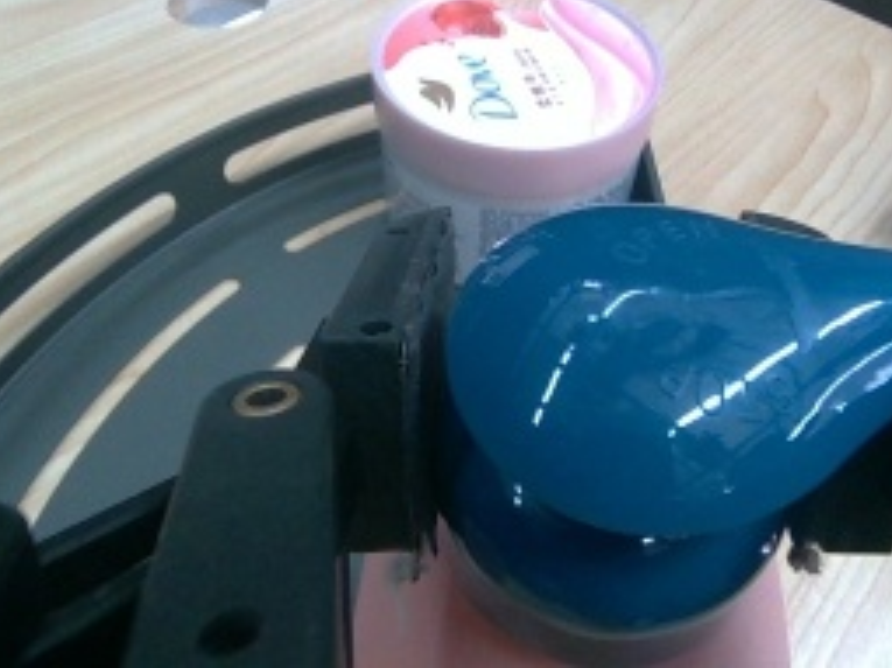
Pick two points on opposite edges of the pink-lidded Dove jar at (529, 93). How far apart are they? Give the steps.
True size ≈ 10.0 cm
Edges: (384, 165), (645, 37)
Size in pixels = √((645 - 384)² + (165 - 37)²) = 291 px
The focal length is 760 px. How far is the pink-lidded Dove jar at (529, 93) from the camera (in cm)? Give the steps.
Depth = focal length × true size / size in pixels = 760 × 10.0 / 291 = 26.1 cm
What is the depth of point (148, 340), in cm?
24.9
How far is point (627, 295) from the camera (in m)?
0.07
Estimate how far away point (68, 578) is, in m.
0.06
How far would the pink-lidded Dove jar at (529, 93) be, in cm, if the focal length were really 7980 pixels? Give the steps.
Depth = focal length × true size / size in pixels = 7980 × 10.0 / 291 = 274.2 cm
